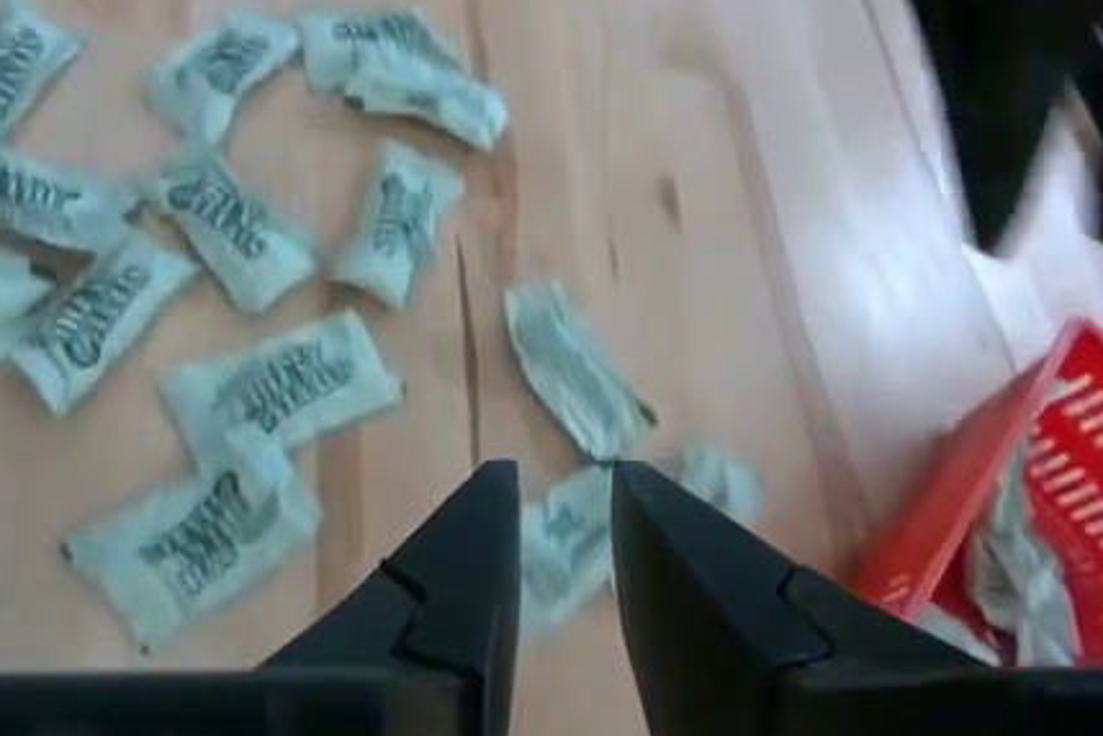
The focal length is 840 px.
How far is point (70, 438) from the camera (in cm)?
20.5
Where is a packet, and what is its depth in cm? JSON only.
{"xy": [415, 191], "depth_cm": 26.6}
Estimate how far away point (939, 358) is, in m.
0.322
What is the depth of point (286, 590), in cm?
20.7
